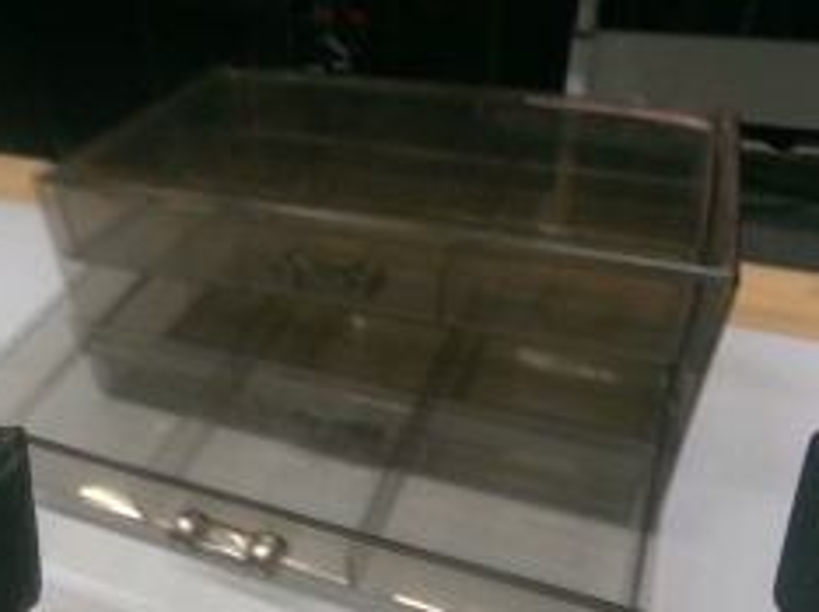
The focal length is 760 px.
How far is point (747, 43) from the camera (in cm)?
144.2
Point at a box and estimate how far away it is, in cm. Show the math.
Location: (467, 452)
Endpoints: (62, 261), (690, 405)
Span in the image = sqrt((690 - 62)**2 + (405 - 261)**2) = 644 px
Actual span ~ 22.8 cm
Depth = focal length * actual span / span in the image = 760 * 22.8 / 644 = 26.9 cm
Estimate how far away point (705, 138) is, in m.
0.294
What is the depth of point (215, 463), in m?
0.307
